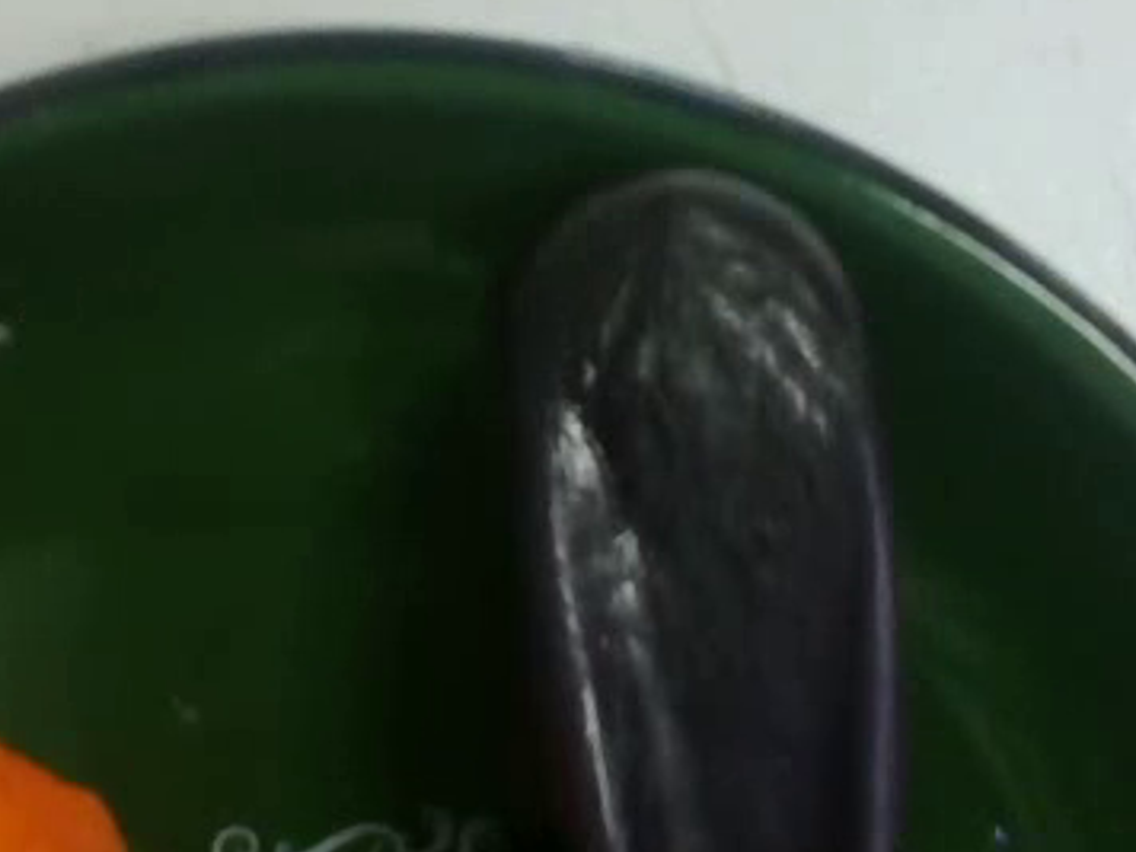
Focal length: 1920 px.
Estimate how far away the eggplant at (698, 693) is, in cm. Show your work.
Physical size ≈ 3.0 cm
Edge pixels: (541, 705), (897, 678)
Size in pixels = √((897 − 541)² + (705 − 678)²) = 357 px
Depth = focal length × physical size / size in pixels = 1920 × 3.0 / 357 = 16.1 cm
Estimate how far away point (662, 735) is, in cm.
15.8
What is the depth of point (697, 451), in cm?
16.1
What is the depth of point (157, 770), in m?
0.227
